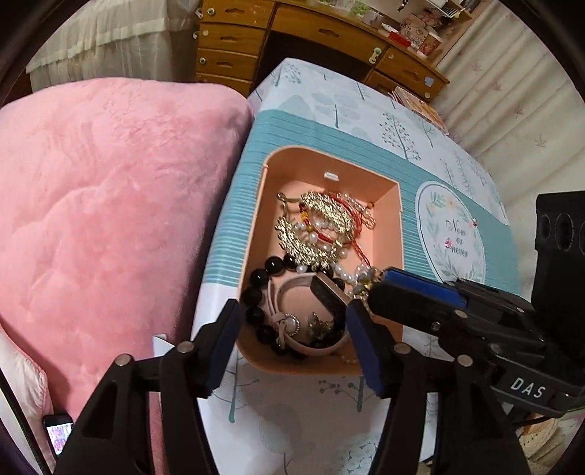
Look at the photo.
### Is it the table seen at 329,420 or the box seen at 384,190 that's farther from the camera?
box

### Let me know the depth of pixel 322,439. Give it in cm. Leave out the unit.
14.9

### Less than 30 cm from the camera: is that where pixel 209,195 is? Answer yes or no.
No

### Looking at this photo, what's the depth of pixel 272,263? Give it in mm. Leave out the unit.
178

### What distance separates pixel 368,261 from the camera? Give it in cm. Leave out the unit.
21.8

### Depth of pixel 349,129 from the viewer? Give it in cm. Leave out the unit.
29.0

